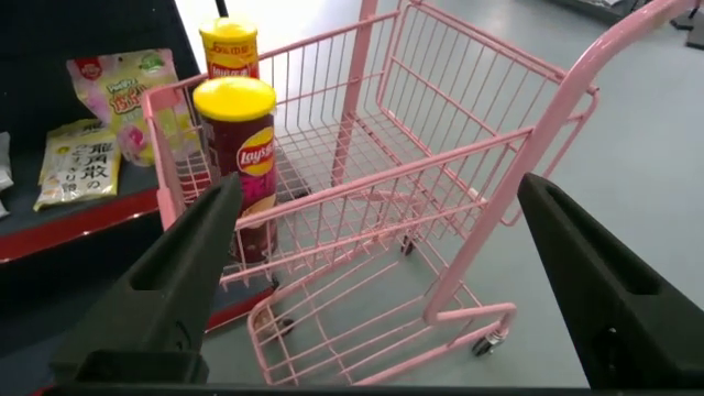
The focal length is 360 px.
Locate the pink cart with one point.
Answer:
[483,143]

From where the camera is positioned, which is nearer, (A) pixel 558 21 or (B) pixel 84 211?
(B) pixel 84 211

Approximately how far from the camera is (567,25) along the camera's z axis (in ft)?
8.390

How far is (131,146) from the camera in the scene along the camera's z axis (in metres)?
0.684

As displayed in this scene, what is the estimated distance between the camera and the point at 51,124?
79.2 cm

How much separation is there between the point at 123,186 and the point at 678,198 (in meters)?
1.798

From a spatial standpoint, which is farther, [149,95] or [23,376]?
[23,376]

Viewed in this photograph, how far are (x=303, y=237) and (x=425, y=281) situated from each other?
0.399 meters

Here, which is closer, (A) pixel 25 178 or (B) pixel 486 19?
(A) pixel 25 178

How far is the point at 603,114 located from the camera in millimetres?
1726

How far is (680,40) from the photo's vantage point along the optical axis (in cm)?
225.8

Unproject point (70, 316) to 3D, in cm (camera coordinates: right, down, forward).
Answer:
(-71.9, 29.5, 91.5)

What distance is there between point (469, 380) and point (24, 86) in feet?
3.874

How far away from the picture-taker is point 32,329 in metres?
0.897

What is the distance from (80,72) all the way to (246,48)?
15.49 inches

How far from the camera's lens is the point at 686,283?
1.135 m

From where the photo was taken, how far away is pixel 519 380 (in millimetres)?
900

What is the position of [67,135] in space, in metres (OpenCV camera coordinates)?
(-0.601, -0.135, 0.753)

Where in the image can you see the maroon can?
(243, 165)
